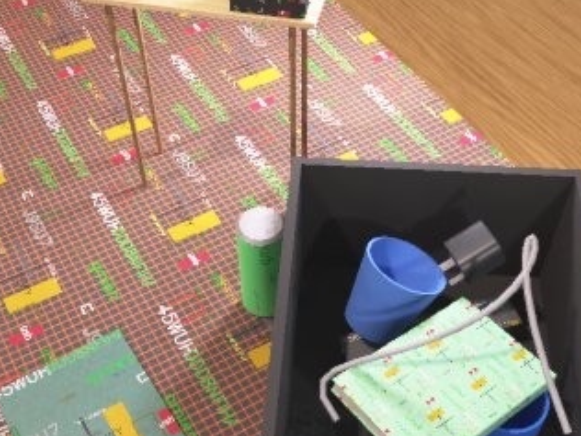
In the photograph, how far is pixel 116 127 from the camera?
1151 mm

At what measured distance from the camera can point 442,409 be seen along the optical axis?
71.6 cm

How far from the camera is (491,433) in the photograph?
29.21 inches

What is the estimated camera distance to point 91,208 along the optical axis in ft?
3.444

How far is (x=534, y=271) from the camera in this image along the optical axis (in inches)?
37.70

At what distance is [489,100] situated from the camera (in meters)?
2.490

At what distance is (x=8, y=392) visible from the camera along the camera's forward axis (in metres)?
0.860

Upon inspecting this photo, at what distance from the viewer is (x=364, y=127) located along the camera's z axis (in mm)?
1146
